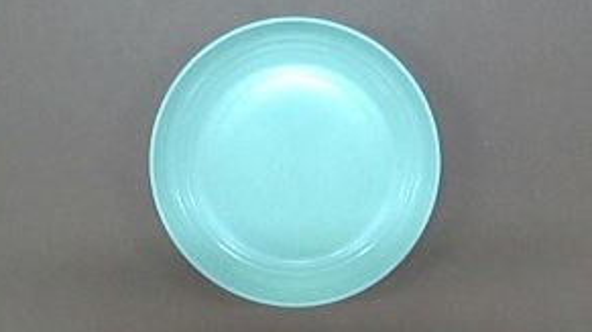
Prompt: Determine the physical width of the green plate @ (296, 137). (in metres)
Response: 0.196 m

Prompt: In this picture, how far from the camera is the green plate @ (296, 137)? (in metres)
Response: 0.552 m

